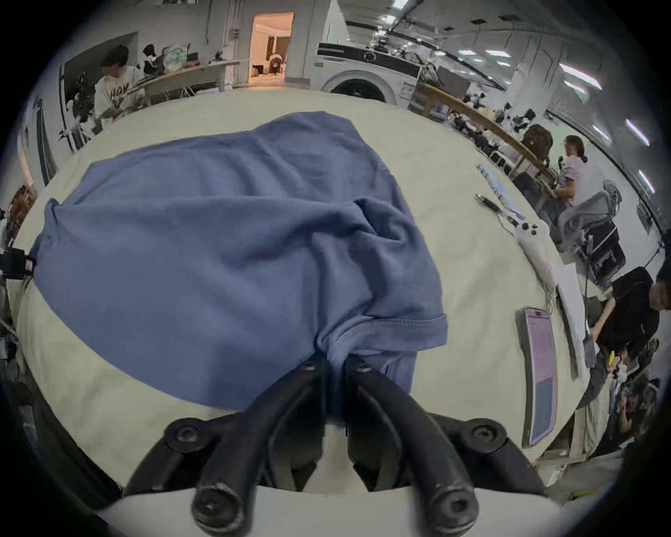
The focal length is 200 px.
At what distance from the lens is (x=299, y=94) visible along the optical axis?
0.515 metres

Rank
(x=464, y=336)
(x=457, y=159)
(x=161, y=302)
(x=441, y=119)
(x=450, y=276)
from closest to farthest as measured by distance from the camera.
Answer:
(x=161, y=302) → (x=464, y=336) → (x=450, y=276) → (x=457, y=159) → (x=441, y=119)

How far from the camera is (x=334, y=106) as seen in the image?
1.406ft

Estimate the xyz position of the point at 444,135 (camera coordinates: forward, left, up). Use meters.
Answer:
(0.512, -0.370, 0.453)

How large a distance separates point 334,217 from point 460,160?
44.4 centimetres

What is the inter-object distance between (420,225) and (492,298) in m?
0.109

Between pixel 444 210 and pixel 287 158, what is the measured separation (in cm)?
19.9

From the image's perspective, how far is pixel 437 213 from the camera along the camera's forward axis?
0.212 m

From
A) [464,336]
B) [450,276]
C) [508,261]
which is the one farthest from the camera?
[508,261]

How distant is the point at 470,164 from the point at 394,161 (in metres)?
0.311

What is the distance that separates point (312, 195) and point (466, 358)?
0.192 meters

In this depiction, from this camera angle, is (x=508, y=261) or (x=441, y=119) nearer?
(x=508, y=261)

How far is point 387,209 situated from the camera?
162mm

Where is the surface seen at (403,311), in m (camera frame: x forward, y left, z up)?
(0.125, -0.045, -0.028)

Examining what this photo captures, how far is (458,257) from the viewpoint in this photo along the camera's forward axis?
0.180 meters

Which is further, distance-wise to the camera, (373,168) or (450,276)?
(373,168)

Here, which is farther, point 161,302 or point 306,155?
point 306,155

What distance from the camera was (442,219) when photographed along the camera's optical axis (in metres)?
0.208

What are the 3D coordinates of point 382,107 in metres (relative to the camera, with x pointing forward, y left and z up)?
(0.563, -0.174, 0.593)

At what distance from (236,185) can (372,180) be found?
142 mm

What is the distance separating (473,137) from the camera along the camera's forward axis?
10.806 ft

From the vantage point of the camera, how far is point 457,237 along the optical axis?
0.645 ft

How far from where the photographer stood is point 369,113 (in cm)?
44.1
